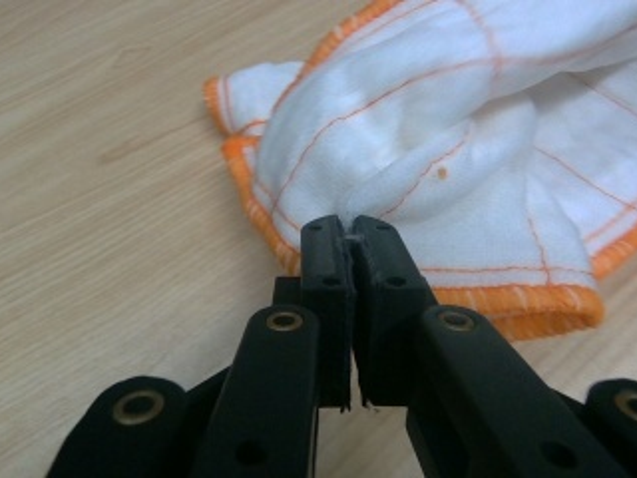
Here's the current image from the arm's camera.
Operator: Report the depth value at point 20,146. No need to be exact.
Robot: 189 millimetres from the camera.
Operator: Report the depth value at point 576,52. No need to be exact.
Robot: 122 millimetres from the camera.
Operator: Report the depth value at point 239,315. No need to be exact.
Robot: 143 millimetres from the camera.
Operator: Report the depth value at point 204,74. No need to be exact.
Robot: 205 millimetres from the camera.
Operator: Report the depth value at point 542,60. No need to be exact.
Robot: 122 millimetres from the camera.
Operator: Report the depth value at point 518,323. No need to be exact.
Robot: 108 millimetres from the camera.
